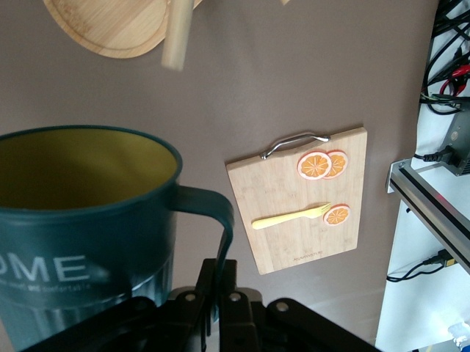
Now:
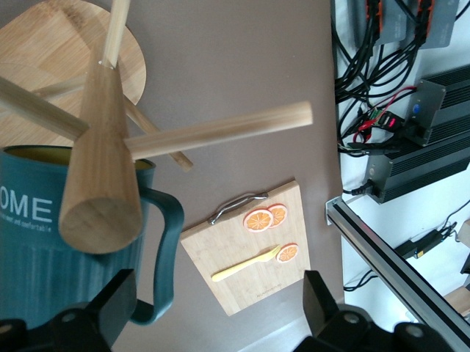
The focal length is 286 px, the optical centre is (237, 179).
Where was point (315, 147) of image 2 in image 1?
[394, 89]
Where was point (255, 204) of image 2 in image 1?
[315, 145]
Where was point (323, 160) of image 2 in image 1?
[400, 109]
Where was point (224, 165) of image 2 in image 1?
[289, 90]
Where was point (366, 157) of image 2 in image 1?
[451, 117]
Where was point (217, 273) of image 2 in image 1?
[258, 220]
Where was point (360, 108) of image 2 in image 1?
[459, 49]
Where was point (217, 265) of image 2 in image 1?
[259, 211]
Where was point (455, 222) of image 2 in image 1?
out of view
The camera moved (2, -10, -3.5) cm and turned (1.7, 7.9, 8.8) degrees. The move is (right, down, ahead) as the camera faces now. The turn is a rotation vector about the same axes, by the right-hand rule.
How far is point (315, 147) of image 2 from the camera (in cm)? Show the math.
In image 1: (394, 89)
Lens distortion: small
With the camera's turn undone = (394, 89) rotated by (-1.7, -7.9, -8.8) degrees = (331, 85)
Shift in y = 85 - 147 = -62 px
Pixels from centre = 85 - 179 = -94 px
Depth = (focal length * move down - pixels from centre * move ahead) / shift = (286 * (-10) - (-94) * (-3.5)) / (-62) = (-2860 - 329) / (-62) = -3189 / (-62) = 51.4 cm
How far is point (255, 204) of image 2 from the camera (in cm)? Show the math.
In image 1: (315, 145)
Lens distortion: small
With the camera's turn undone = (315, 145) rotated by (-1.7, -7.9, -8.8) degrees = (269, 146)
Shift in y = 146 - 204 = -58 px
Pixels from centre = 146 - 179 = -33 px
Depth = (focal length * move down - pixels from centre * move ahead) / shift = (286 * (-10) - (-33) * (-3.5)) / (-58) = (-2860 - 115.5) / (-58) = -2975.5 / (-58) = 51.3 cm
